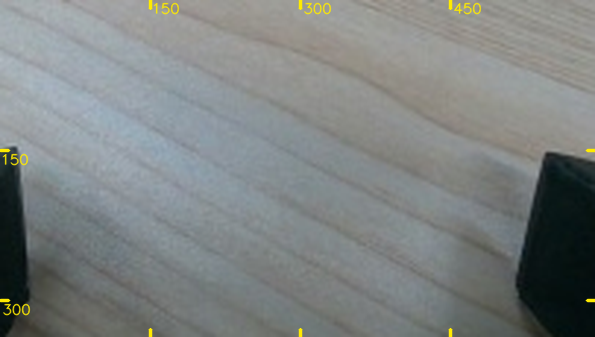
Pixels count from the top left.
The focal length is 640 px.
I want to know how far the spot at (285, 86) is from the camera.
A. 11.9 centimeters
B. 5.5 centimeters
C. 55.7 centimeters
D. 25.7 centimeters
A.
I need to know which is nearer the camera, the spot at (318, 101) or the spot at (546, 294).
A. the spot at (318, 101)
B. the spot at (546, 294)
B.
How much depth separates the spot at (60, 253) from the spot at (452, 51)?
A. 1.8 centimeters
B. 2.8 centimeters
B.
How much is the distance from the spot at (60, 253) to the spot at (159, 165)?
2.2 centimeters
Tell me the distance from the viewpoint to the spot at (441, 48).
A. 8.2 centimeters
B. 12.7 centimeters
B.
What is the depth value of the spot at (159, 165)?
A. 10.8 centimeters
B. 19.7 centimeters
A.
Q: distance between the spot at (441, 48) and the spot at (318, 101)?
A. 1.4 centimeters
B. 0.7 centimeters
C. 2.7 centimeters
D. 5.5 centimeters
C.
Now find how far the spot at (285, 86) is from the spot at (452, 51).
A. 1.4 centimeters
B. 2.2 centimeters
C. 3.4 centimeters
C.
